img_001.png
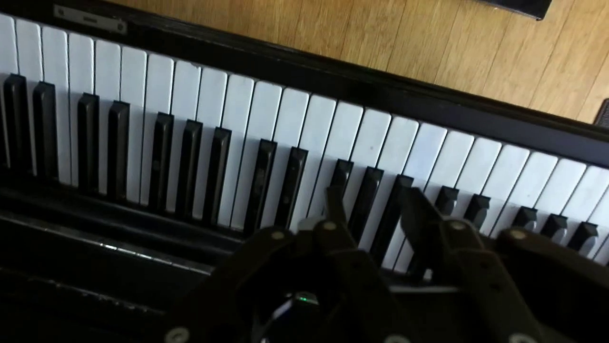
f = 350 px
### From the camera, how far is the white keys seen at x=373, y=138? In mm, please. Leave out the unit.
300

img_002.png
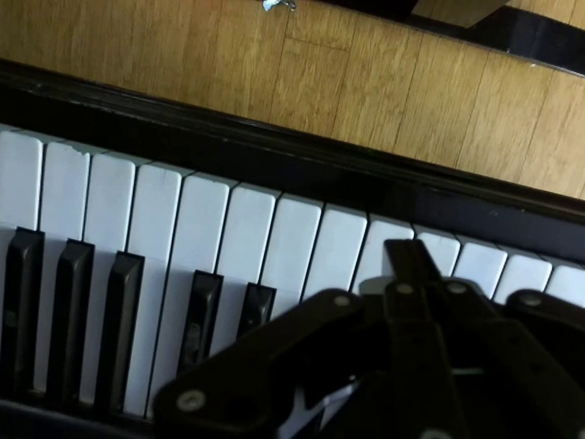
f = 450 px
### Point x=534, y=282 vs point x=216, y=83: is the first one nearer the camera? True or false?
true

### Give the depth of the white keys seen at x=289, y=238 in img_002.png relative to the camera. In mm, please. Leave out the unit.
228

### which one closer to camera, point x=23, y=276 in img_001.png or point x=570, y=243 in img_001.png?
point x=23, y=276 in img_001.png

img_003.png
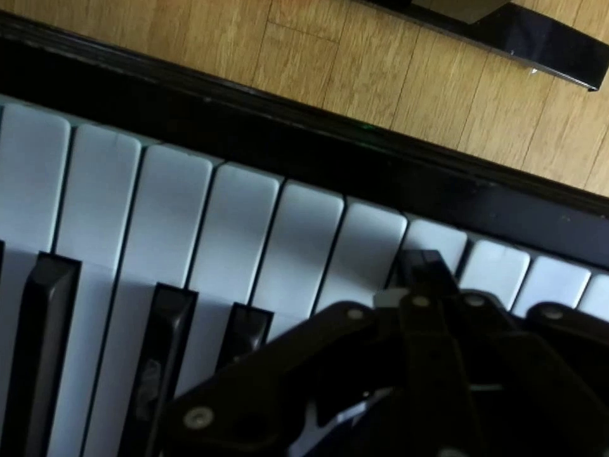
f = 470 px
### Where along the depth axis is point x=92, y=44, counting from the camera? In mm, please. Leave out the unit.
186

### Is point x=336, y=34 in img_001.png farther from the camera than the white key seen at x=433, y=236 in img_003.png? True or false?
true

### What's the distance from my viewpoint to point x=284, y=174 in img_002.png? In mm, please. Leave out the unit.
239

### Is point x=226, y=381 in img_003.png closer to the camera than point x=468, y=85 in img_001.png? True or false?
true

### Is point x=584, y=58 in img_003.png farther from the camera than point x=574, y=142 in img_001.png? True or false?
true

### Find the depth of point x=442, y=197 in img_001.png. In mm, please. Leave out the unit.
307

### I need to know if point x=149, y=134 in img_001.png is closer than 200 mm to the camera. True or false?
false

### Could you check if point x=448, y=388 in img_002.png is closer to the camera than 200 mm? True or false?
true

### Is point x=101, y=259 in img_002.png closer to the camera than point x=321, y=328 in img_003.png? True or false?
false

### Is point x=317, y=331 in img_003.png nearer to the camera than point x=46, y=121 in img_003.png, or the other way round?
point x=317, y=331 in img_003.png

